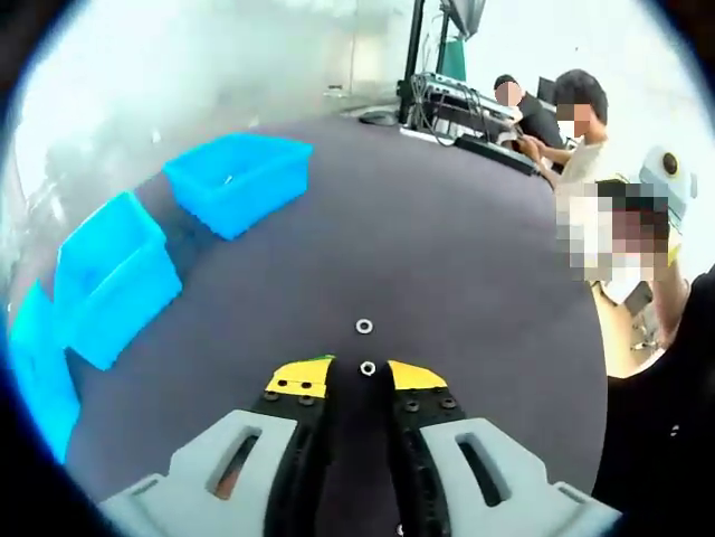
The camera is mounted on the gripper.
Q1. Estimate the distance between the camera and the dark table at [447, 257].
A1. 19.1 cm

Q2. More than 25 cm between the camera and the spot at pixel [242, 234]?
A2. No

Q3. I'm wondering how far the spot at pixel [207, 182] is from the dark table at [447, 257].
A3. 29.5 cm

Q4. The spot at pixel [236, 79]: less than 15 cm from camera?
A4. No

